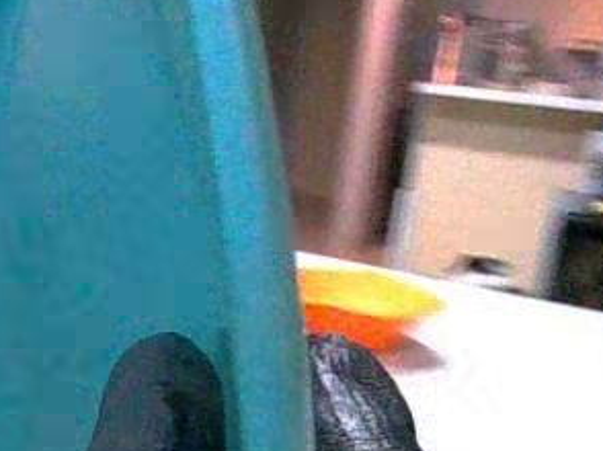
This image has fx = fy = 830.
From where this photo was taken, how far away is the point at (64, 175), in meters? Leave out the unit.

0.127

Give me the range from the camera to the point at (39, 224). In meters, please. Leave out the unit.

0.135

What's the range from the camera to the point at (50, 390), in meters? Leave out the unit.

0.140

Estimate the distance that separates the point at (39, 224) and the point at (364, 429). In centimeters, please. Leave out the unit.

8.2

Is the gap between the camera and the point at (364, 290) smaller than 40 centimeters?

no

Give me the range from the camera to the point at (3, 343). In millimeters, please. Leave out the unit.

153

